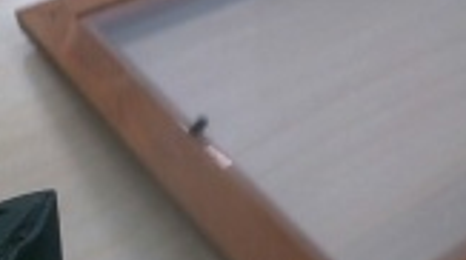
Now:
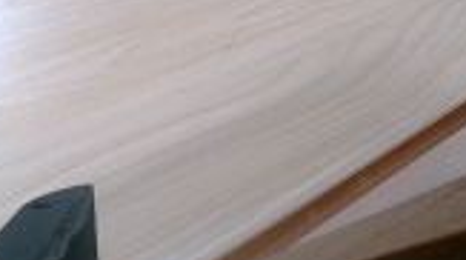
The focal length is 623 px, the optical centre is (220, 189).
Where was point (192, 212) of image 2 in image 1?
[462, 165]
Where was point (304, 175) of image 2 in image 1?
out of view
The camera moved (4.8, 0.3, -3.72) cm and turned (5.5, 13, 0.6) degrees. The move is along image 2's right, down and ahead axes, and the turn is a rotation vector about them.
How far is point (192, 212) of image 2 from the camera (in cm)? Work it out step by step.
In image 1: (462, 165)
Lens distortion: small
Without the rotation = (462, 165) rotated by (-5.5, -13, -0.6) degrees = (310, 223)
Disparity in x = 310 - 192 = 118 px
Pixels from centre = 310 - 220 = 90 px
Depth = (focal length · move right - pixels from centre · move ahead) / disparity = (623 · 4.8 - 90 · (-3.72)) / 118 = (2990.4 - (-334.8)) / 118 = 3325.2 / 118 = 28.2 cm
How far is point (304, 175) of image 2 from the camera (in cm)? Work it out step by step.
In image 1: out of view, so can't triangulate
Depth ≈ 31.4 cm
